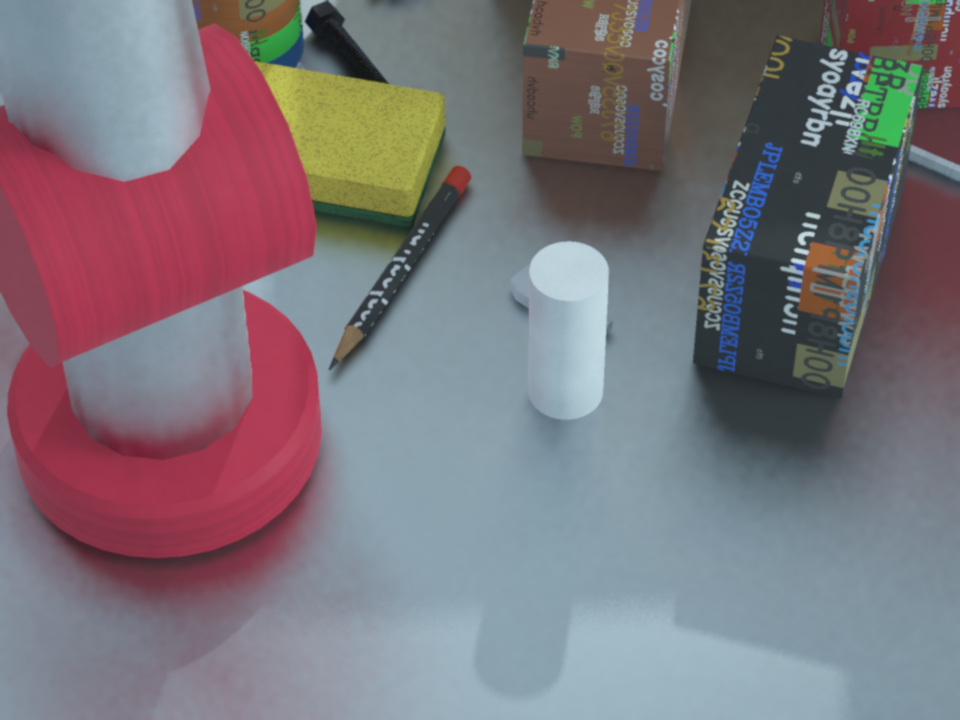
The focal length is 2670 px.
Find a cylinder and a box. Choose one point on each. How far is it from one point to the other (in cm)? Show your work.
Cylinder: at (567, 329), depth ≈ 110.3 cm
Box: at (806, 216), depth ≈ 111.8 cm
Gap across the image ≈ 11.1 cm
Depth gap = 111.8 - 110.3 = 1.5 cm
Distance = √(gap across the image² + depth gap²) = √(11.1² + 1.5²) = 11.2 cm
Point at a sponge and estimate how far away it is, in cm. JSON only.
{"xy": [361, 141], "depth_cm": 121.9}
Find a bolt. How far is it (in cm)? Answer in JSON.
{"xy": [341, 40], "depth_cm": 128.3}
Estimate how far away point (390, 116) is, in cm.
122.9
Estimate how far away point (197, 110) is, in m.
0.98
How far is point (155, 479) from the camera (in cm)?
108.6
